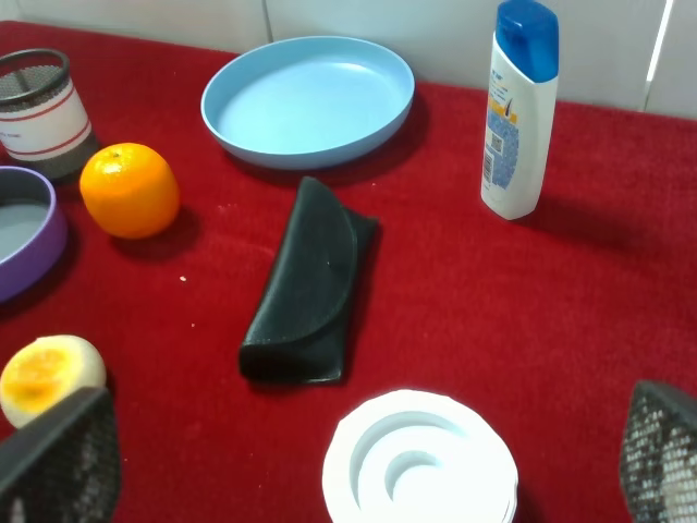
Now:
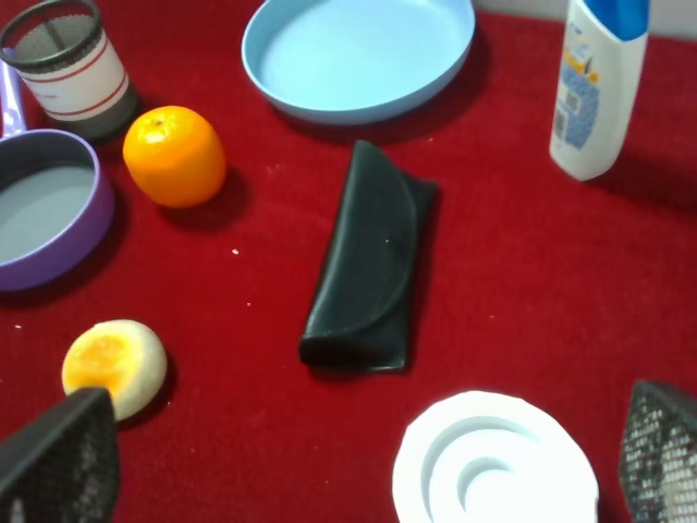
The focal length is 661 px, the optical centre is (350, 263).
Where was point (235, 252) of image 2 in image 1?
[183, 279]
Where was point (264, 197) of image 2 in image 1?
[214, 231]
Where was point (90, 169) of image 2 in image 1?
[46, 204]
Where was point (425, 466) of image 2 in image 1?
[355, 459]
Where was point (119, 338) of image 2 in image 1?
[60, 350]
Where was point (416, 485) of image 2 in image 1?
[345, 475]
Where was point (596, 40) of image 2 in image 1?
[514, 83]
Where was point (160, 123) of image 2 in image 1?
[118, 156]
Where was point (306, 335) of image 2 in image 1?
[246, 342]
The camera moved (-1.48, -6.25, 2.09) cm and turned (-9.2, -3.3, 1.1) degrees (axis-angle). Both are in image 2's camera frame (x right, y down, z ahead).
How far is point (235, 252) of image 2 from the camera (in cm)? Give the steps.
In image 1: (183, 279)
Lens distortion: small
With the camera's turn undone = (183, 279) rotated by (9.2, 3.3, -1.1) degrees = (221, 176)
Disparity in y = 176 − 252 = -76 px
Pixels from centre = 176 − 263 = -87 px
Depth = (focal length × move down − pixels from centre × move ahead) ÷ disparity = (661 × (-6.25) − (-87) × 2.09) ÷ (-76) = (-4131.25 − (-181.83)) ÷ (-76) = -3949.42 ÷ (-76) = 52.0 cm
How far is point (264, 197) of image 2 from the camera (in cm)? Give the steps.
In image 1: (214, 231)
Lens distortion: small
With the camera's turn undone = (214, 231) rotated by (9.2, 3.3, -1.1) degrees = (249, 126)
Disparity in y = 126 − 197 = -71 px
Pixels from centre = 126 − 263 = -137 px
Depth = (focal length × move down − pixels from centre × move ahead) ÷ disparity = (661 × (-6.25) − (-137) × 2.09) ÷ (-71) = (-4131.25 − (-286.33)) ÷ (-71) = -3844.92 ÷ (-71) = 54.2 cm
